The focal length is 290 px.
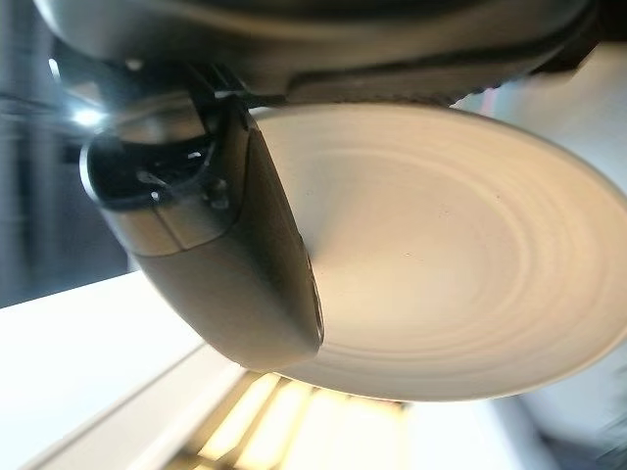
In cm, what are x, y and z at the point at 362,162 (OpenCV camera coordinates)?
(1.8, -3.0, 10.8)

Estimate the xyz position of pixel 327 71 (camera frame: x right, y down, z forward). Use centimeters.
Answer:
(0.3, -3.2, 5.6)

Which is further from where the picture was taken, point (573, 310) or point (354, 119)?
point (573, 310)

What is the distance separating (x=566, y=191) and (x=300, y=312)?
0.300ft

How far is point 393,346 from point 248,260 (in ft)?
0.508

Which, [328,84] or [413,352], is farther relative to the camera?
[413,352]

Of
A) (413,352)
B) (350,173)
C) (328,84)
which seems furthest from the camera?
(413,352)

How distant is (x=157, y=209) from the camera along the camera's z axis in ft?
0.170

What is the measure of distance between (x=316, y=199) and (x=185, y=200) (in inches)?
3.21

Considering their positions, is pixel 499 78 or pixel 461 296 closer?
pixel 499 78

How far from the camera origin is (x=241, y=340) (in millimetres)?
78

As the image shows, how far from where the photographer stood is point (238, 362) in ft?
0.292

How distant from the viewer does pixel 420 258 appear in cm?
14.3

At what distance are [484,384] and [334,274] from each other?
4.41 inches

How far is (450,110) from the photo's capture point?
82mm

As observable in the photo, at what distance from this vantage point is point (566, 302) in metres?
0.127

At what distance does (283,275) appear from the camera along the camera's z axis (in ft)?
0.231

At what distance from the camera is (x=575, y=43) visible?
0.153m

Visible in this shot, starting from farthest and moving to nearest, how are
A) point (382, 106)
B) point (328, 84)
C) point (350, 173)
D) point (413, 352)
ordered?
point (413, 352) > point (350, 173) > point (382, 106) > point (328, 84)

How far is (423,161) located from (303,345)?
0.073 metres

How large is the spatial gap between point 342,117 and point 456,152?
0.038 m

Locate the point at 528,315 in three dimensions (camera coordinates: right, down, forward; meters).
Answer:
(0.103, 0.035, 0.143)

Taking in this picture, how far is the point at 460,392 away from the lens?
18.4 centimetres
